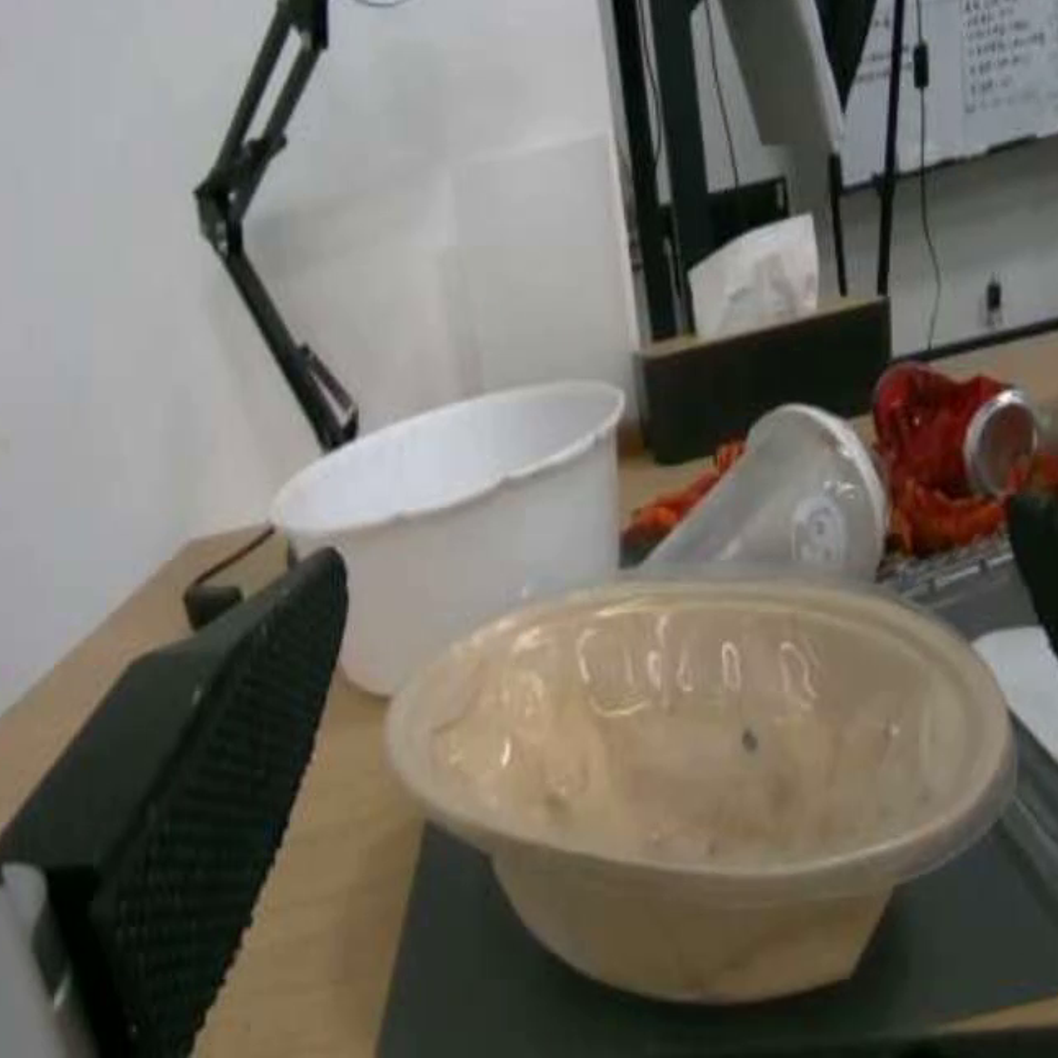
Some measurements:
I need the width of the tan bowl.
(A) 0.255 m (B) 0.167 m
(B) 0.167 m

